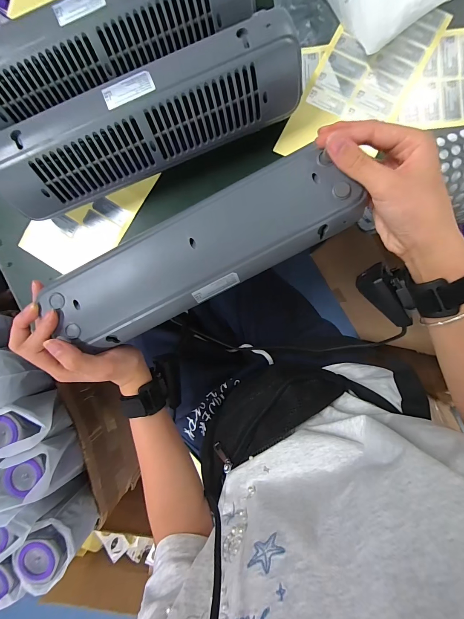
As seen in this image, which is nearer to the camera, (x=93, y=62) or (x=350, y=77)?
(x=93, y=62)

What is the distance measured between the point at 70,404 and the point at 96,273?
450 millimetres

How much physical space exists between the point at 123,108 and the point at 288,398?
0.36m

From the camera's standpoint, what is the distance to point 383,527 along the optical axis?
0.591ft

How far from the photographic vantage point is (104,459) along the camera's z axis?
0.62 metres

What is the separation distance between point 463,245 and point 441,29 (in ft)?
0.89

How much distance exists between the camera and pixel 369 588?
0.15 metres

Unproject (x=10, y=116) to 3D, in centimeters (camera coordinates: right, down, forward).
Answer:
(-22.6, -19.5, 28.7)

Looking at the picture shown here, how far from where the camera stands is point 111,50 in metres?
0.27

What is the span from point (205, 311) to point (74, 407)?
357 millimetres

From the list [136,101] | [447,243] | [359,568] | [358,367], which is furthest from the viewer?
[358,367]

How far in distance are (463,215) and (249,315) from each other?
321 mm

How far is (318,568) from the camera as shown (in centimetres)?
18.1

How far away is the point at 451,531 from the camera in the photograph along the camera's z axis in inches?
6.27

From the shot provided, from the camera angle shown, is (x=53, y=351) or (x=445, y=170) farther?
(x=445, y=170)

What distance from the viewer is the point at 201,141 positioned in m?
0.29

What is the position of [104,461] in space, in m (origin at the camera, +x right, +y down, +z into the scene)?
(-0.294, 0.352, 0.617)

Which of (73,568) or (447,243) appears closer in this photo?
(447,243)

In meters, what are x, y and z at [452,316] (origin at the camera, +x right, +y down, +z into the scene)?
(0.189, 0.007, 0.242)

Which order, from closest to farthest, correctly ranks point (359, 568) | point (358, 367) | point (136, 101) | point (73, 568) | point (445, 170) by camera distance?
point (359, 568) → point (136, 101) → point (445, 170) → point (358, 367) → point (73, 568)

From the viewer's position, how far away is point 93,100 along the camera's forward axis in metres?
0.25

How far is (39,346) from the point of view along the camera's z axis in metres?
0.24

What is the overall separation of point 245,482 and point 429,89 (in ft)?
1.60
